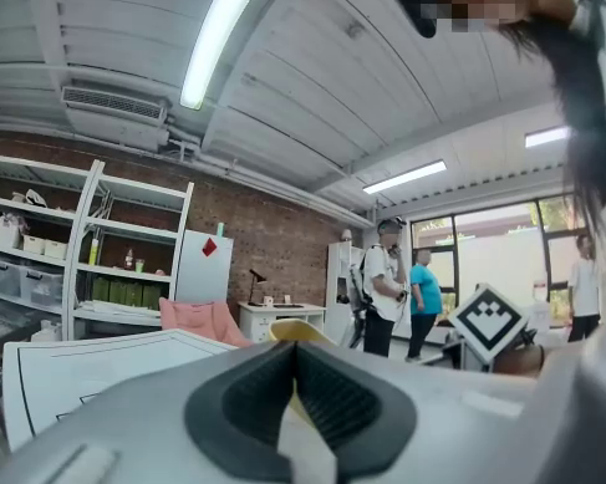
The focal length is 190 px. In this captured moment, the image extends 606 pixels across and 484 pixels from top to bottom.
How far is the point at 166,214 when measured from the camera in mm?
2154

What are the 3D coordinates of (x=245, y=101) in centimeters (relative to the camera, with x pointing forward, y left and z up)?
(179.2, 62.5, 159.8)

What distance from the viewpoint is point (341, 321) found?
3.304 meters

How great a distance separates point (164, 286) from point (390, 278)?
2349 mm

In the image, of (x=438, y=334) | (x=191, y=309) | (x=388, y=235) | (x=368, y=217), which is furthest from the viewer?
(x=368, y=217)

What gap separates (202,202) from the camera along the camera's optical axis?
8.245 feet

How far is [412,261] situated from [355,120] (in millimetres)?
3353

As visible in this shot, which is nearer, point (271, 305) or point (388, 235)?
point (388, 235)

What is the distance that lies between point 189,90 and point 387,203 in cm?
427.8

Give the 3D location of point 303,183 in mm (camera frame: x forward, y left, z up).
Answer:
(3598, -5, 1150)

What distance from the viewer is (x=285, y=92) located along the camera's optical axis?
1.708m

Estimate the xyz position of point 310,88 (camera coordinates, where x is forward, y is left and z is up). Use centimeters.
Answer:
(165.9, -9.2, 159.6)

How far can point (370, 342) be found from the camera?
1435 mm

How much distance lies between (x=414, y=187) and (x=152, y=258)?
4.614 m

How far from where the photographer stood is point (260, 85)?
62.90 inches

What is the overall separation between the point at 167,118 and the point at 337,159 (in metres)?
2.487

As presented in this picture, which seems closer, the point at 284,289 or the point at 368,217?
the point at 284,289

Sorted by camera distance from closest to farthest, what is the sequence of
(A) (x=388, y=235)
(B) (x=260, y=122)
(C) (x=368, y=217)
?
(A) (x=388, y=235)
(B) (x=260, y=122)
(C) (x=368, y=217)

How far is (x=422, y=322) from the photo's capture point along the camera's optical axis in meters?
2.324

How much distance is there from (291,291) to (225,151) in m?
2.617

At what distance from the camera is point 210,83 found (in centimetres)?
153.1

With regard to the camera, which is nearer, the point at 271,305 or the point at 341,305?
the point at 271,305

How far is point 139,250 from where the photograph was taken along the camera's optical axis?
1.879 metres
